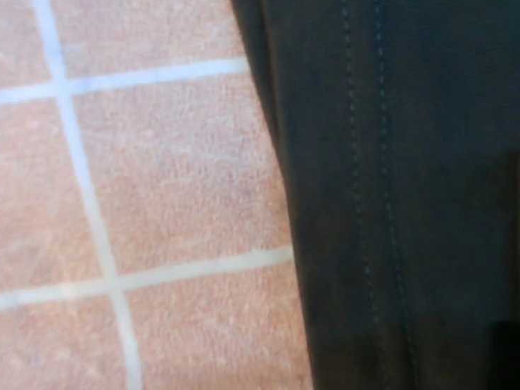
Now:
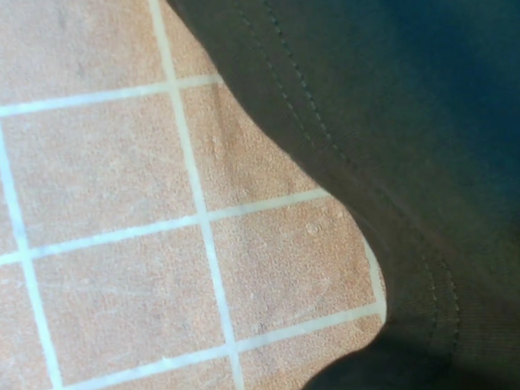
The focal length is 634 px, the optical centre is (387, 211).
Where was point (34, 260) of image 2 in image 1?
[75, 97]
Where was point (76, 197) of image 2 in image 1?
[133, 6]
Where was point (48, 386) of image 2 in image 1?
[99, 272]
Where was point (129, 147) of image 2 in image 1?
out of view
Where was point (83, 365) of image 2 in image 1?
[145, 250]
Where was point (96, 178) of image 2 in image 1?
out of view
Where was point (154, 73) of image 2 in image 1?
out of view
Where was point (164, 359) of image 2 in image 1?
[253, 252]
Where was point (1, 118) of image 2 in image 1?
out of view
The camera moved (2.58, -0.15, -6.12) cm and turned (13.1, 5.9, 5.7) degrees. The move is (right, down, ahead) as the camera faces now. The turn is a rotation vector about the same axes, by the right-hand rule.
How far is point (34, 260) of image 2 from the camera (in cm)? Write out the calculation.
Same point in image 1: (75, 97)
Lens distortion: small
Without the rotation = (75, 97) rotated by (-13.1, -5.9, -5.7) degrees = (-10, 277)
Parallax in x = -10 - 34 = -44 px
Pixels from centre = -10 - 387 = -397 px
Depth = (focal length × move right - pixels from centre × move ahead) / parallax = (634 × 2.58 - (-397) × (-6.12)) / (-44) = (1635.72 - 2429.64) / (-44) = -793.92 / (-44) = 18.0 cm
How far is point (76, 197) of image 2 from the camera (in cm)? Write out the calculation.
Same point in image 1: (133, 6)
Lens distortion: small
Without the rotation = (133, 6) rotated by (-13.1, -5.9, -5.7) degrees = (54, 181)
Parallax in x = 54 - 76 = -22 px
Pixels from centre = 54 - 387 = -333 px
Depth = (focal length × move right - pixels from centre × move ahead) / parallax = (634 × 2.58 - (-333) × (-6.12)) / (-22) = (1635.72 - 2037.96) / (-22) = -402.24 / (-22) = 18.3 cm
